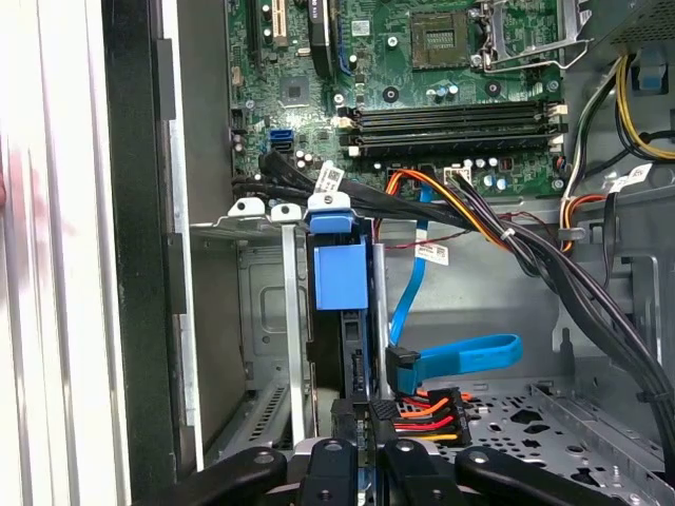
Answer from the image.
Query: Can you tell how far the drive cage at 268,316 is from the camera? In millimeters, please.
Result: Around 329 millimeters
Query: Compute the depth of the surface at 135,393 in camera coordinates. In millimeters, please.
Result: Around 160 millimeters
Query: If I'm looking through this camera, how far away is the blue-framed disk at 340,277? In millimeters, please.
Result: Around 173 millimeters
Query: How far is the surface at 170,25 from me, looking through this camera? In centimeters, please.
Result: Around 16.4 centimeters
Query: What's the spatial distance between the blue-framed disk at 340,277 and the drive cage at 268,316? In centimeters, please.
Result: Around 16.9 centimeters
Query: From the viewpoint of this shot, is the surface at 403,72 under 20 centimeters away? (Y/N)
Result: N
